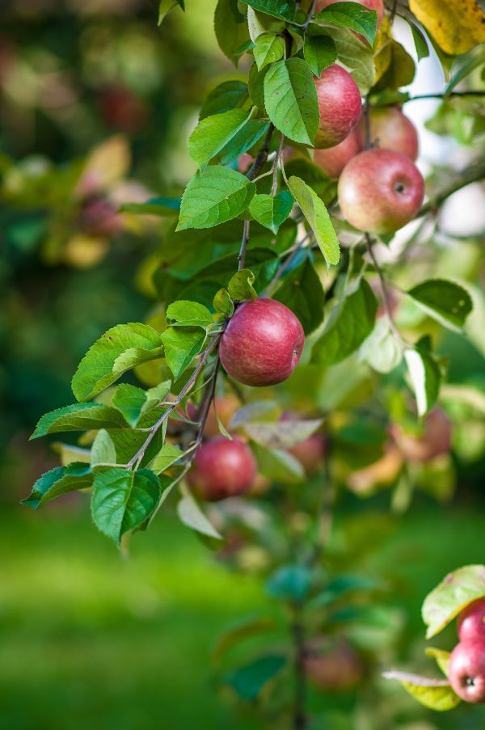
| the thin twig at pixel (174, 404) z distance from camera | 96.2 cm |
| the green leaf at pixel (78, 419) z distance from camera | 95.9 cm |
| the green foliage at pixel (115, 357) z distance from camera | 98.2 cm |
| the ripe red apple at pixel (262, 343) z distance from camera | 98.1 cm |
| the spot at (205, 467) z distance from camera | 128.6 cm |
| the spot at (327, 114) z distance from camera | 100.8 cm |
